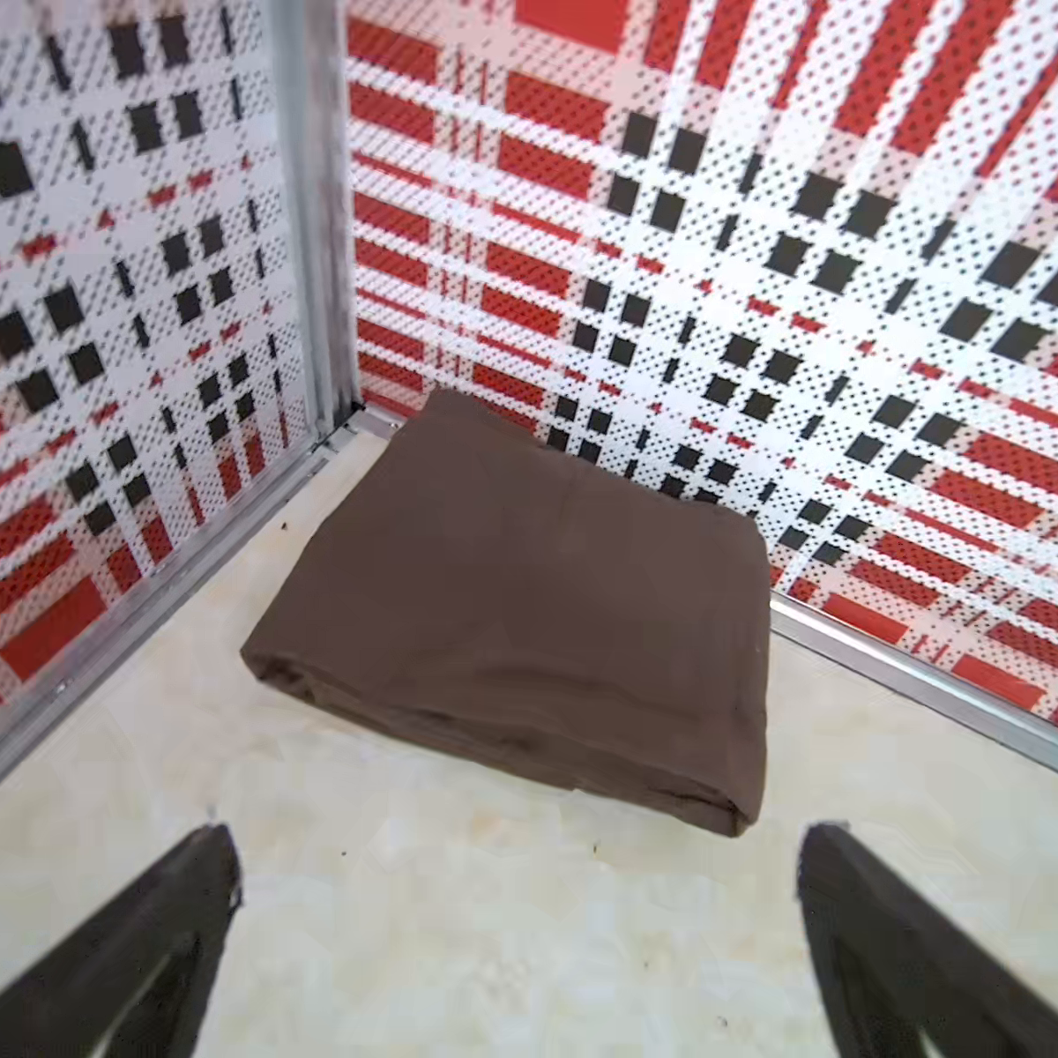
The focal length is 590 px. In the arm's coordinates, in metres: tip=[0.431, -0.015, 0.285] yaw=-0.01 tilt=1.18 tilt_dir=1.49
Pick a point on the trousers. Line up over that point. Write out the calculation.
Trousers: at (526, 622)
Where the gripper would land: (424, 1001)
Offset right in the image ≈ 0.050 m
Offset up in the image ≈ 0.190 m
Image right, in the arm's axes = (cos(yaw), sin(yaw)) = (cos(-0.01), sin(-0.01)) = (1.000, -0.010)
Image up, in the arm's axes = (-sin(yaw), cos(yaw)) = (0.010, 1.000)
Move = offset right × image right + offset up × image up = 0.050 × (1.000, -0.010) + 0.190 × (0.010, 1.000) = (0.052, 0.190) m
Target = tip + move = (0.431, -0.015) + (0.052, 0.190) = (0.483, 0.175) m
Distance to move = √(0.052² + 0.190²) = 0.197 m
Lined up to begin with (within 0.02 m)? 0.197 ≥ 0.02, so no
